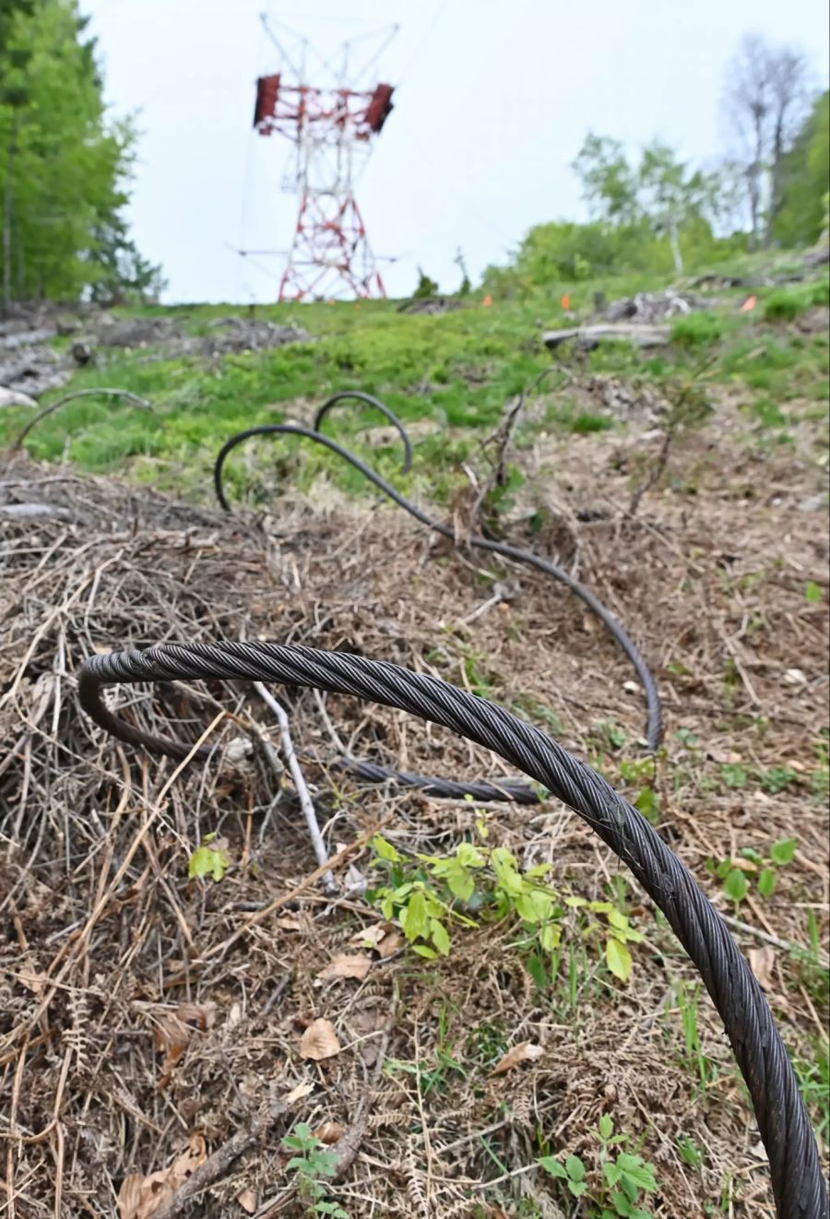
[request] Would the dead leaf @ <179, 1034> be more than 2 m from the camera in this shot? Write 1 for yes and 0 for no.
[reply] 0
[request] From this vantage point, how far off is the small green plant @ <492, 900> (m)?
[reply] Approximately 0.949 m
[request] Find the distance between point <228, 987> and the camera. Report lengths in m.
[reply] Approximately 0.899 m
